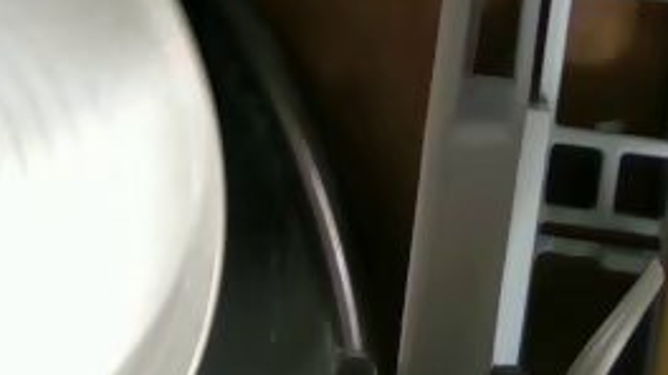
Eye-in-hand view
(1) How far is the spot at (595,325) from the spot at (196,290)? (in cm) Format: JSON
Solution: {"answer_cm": 8.6}
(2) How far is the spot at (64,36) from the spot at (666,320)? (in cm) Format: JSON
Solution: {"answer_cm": 14.7}
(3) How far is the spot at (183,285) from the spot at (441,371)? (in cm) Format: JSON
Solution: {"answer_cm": 12.1}
